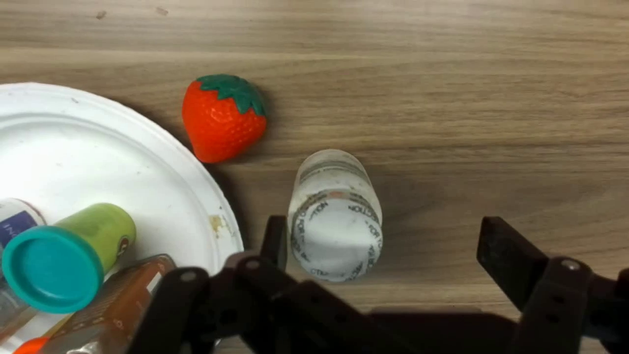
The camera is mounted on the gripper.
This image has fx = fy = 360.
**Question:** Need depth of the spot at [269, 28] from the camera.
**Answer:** Around 207 millimeters.

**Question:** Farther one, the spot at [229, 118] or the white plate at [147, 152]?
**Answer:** The white plate at [147, 152].

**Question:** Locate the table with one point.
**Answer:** [491, 112]

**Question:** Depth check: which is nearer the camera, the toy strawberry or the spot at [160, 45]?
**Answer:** The toy strawberry.

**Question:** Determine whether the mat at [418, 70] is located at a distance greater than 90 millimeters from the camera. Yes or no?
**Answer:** Can't see any mat.

